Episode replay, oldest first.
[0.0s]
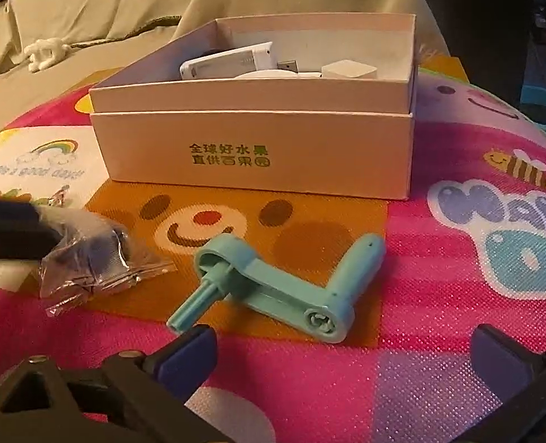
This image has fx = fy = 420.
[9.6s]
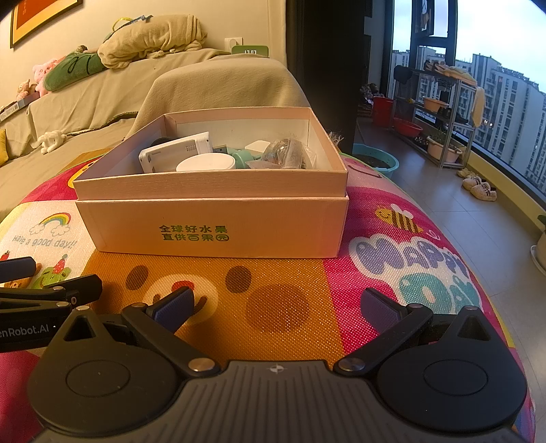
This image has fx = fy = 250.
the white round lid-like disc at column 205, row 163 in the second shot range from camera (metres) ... 0.217
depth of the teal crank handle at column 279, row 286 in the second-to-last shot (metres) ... 0.156
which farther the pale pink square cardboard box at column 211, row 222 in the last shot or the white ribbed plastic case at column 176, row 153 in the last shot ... white ribbed plastic case
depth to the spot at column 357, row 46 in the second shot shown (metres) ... 0.768
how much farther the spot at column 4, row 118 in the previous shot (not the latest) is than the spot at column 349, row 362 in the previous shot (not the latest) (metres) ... 0.627
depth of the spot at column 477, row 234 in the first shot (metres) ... 0.190
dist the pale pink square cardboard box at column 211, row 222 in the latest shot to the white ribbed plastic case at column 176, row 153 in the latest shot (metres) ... 0.121
